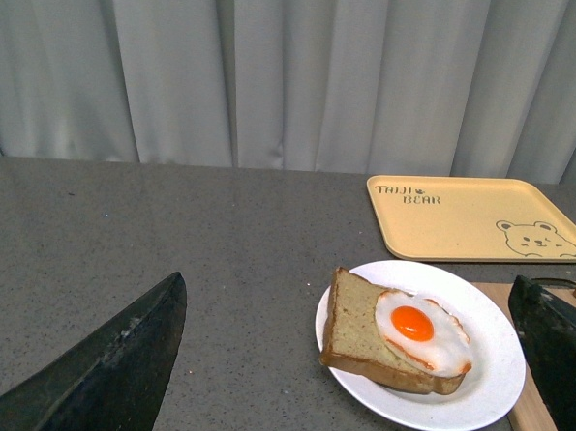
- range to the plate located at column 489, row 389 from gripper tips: 32.1 cm.
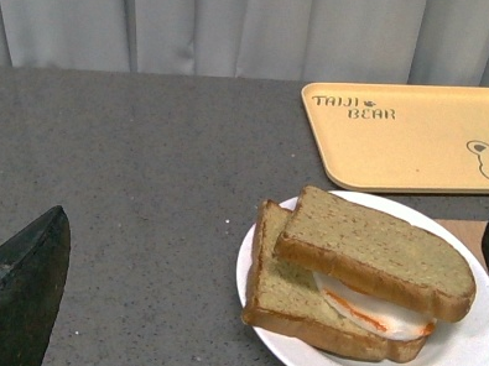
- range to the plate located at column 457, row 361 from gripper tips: 31.6 cm.
